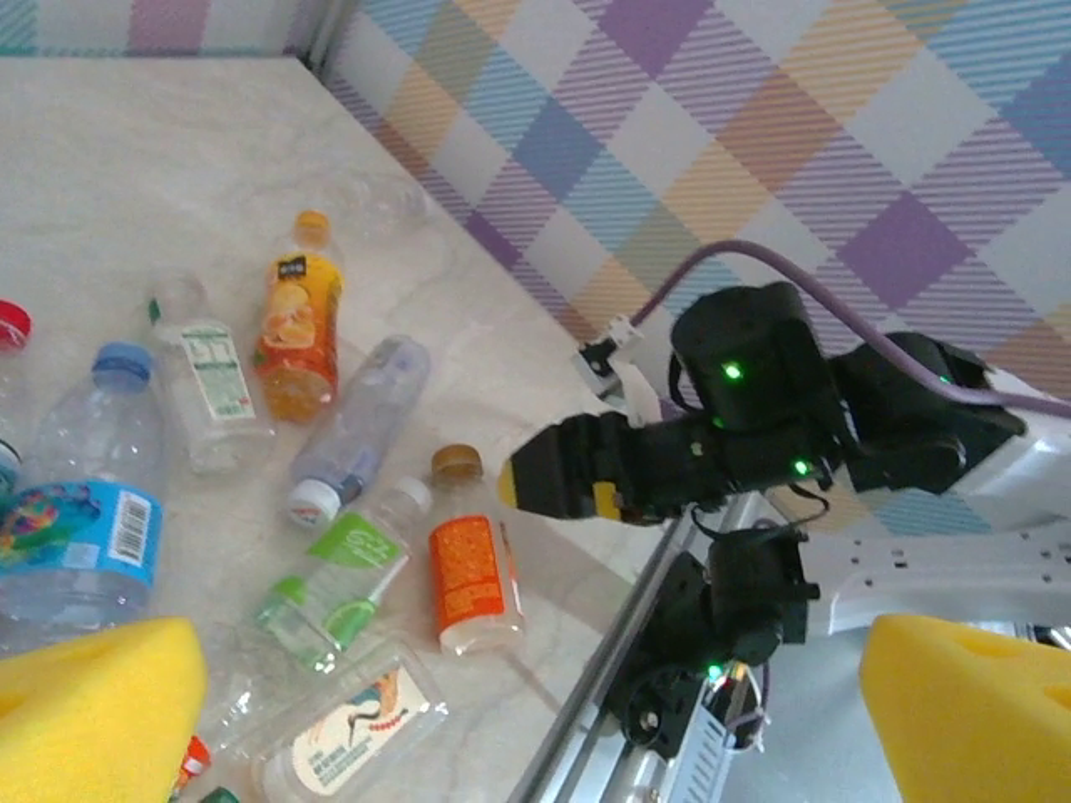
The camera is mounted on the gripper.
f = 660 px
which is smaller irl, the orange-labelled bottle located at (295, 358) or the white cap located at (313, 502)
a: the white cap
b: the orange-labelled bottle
a
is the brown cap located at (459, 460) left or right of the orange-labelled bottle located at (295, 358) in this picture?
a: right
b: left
a
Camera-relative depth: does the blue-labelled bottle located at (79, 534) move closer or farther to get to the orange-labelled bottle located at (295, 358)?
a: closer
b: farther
b
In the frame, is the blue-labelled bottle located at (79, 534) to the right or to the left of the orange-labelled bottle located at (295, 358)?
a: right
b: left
b
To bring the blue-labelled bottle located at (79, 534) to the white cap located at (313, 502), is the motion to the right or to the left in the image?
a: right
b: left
a
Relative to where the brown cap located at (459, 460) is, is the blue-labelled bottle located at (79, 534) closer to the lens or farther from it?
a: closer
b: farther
a
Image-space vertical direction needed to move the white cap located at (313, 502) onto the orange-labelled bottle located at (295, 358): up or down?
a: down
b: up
b
